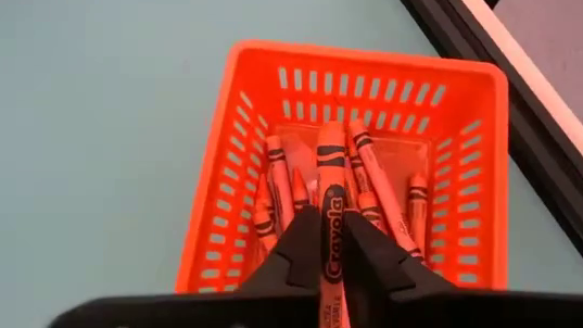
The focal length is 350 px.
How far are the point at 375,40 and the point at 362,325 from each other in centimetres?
16.9

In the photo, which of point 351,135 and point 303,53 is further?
point 351,135

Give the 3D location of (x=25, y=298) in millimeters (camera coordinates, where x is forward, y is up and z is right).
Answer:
(182, -69, -137)

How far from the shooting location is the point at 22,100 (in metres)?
0.212

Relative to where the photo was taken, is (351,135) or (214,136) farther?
(351,135)

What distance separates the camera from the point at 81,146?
20.1cm

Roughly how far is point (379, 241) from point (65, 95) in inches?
8.23

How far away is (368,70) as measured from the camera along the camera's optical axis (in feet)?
0.486

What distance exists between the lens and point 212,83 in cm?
20.6

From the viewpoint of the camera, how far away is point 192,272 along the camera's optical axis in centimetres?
12.8

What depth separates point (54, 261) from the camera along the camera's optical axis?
18.6 cm

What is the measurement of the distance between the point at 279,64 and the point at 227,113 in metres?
0.032

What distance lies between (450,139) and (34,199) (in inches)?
8.75

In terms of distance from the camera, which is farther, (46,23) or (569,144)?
(46,23)

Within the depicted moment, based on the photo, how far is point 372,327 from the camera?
7.3 cm

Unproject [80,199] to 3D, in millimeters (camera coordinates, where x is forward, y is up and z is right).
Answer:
(193, -19, -115)

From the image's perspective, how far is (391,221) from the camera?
158mm

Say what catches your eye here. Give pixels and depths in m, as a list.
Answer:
- orange crayon [331,204]: 0.101 m
- orange bin [237,111]: 0.154 m
